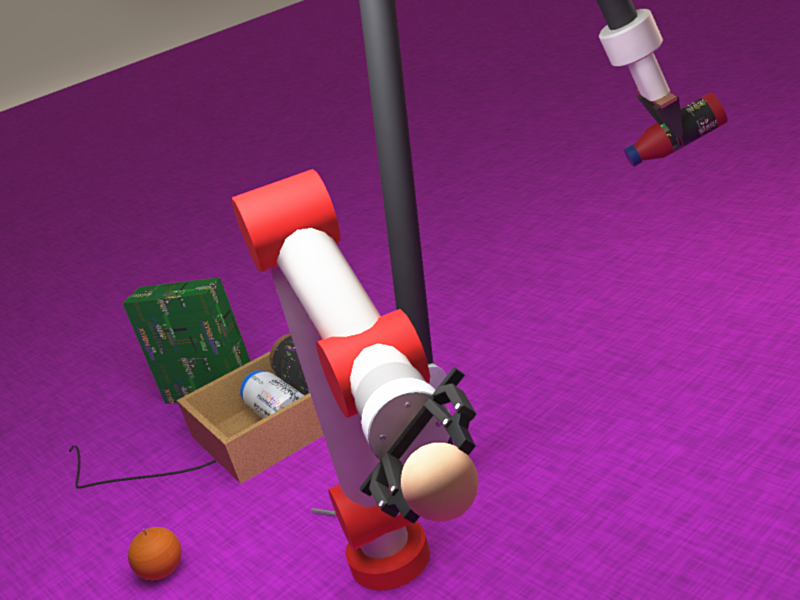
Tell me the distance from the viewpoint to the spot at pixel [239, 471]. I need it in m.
Approximately 1.40 metres
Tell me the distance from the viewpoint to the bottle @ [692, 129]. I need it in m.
Approximately 1.29 metres
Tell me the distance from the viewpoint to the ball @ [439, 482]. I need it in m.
Approximately 0.66 metres
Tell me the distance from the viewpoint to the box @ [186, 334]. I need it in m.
Approximately 1.60 metres
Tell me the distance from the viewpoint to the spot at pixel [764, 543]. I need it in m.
Approximately 1.05 metres
